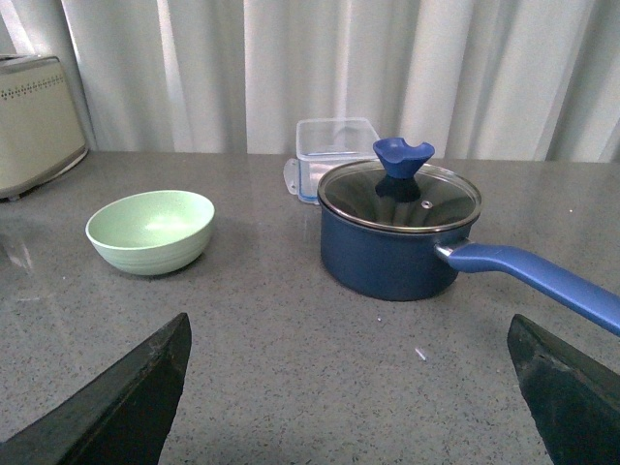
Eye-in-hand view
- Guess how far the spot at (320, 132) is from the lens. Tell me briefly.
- Approximately 29.8 in.
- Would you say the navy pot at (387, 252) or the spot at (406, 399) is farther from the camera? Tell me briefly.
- Farther: the navy pot at (387, 252)
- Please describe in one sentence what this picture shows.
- The picture shows a speckled grey countertop holding a pale bowl, a dark blue pot with a lid and a long blue handle, a clear plastic container and a beige appliance-like object, with a white curtain behind and dark gripper fingers at the lower edges.
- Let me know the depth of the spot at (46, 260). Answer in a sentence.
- I'd estimate 18.0 in.
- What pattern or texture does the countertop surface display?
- Fine dark speckles on grey
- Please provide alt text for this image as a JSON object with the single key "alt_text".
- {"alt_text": "A lidded navy pot with a blue handle and a pale green bowl on a grey countertop, with a clear plastic container and a white curtain behind them."}
